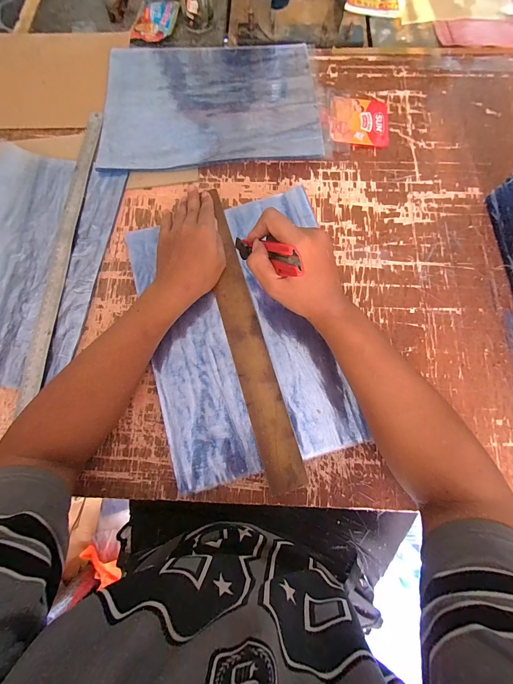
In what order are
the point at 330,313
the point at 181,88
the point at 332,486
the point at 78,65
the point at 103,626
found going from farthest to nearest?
the point at 78,65
the point at 181,88
the point at 332,486
the point at 330,313
the point at 103,626

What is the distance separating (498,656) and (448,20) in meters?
0.967

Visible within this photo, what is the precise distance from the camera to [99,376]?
1.087ft

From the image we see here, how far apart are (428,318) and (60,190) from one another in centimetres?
59.6

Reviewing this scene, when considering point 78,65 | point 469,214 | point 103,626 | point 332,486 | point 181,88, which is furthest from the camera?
point 78,65

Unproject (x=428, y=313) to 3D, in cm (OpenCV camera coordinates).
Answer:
(24.3, -4.0, 40.7)

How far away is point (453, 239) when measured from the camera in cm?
43.5

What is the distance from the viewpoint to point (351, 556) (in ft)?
1.589

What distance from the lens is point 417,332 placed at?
40.1cm

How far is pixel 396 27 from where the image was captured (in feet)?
1.924

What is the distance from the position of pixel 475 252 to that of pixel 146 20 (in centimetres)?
76.6

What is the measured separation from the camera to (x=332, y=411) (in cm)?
36.7

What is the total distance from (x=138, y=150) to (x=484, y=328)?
595mm

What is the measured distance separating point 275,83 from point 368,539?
2.691 feet

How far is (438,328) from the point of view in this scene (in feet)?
1.317

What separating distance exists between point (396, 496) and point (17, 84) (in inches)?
36.70

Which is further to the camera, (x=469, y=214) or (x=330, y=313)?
(x=469, y=214)

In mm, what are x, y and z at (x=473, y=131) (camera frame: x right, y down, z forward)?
(372, -361, 493)

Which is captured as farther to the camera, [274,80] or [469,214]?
[274,80]

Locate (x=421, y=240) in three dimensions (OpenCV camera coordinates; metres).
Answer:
(0.249, -0.154, 0.436)

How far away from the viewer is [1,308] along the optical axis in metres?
0.414

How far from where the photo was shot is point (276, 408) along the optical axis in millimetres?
366

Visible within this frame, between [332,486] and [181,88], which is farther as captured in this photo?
[181,88]
